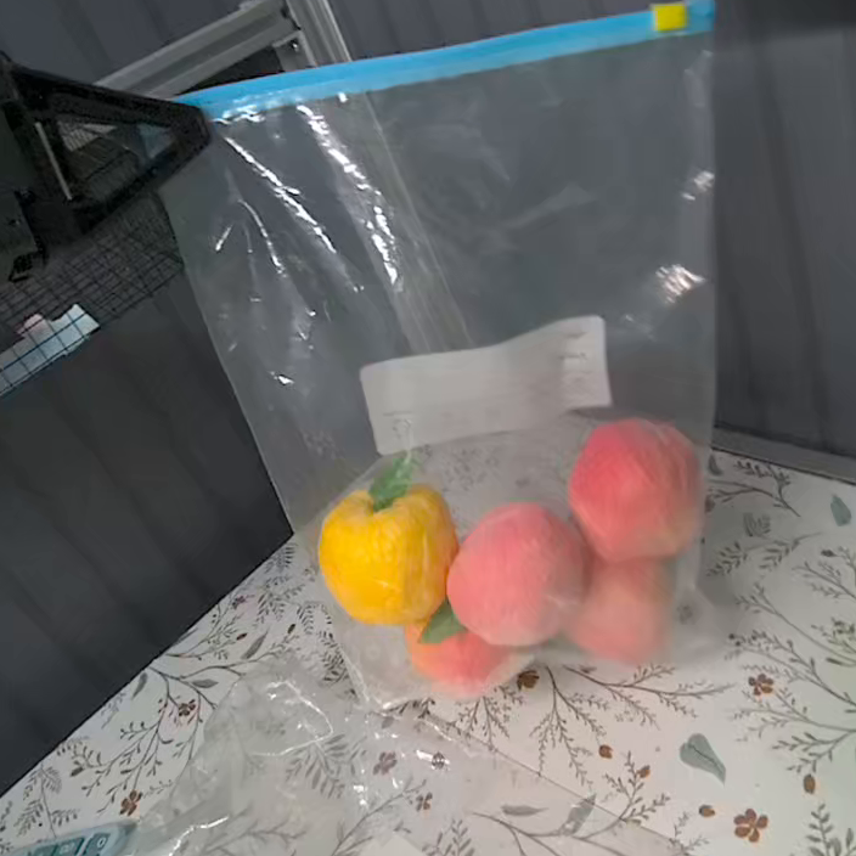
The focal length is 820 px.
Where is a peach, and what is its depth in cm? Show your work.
Pixel: (635, 490)
Endpoints: (632, 418), (637, 558)
Size in pixels = sqrt((637 - 632)**2 + (558 - 418)**2) = 140 px
True size ~ 7.1 cm
Depth = focal length * true size / size in pixels = 820 * 7.1 / 140 = 41.6 cm
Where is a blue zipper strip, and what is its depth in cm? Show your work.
Pixel: (618, 29)
Endpoints: (192, 106), (713, 11)
Size in pixels = sqrt((713 - 192)**2 + (106 - 11)**2) = 530 px
True size ~ 21.5 cm
Depth = focal length * true size / size in pixels = 820 * 21.5 / 530 = 33.3 cm
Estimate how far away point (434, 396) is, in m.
0.384
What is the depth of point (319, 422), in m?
0.403
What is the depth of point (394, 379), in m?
0.383
